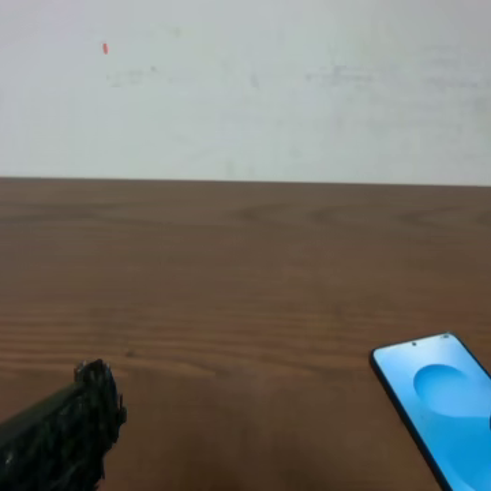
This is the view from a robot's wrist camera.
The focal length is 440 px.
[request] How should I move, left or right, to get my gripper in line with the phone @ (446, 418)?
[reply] To reach the phone @ (446, 418), the hand has to go right.
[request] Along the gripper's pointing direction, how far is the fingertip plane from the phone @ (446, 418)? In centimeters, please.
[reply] Along the tool axis, the phone @ (446, 418) sits beyond the tool tip by 13.7cm.
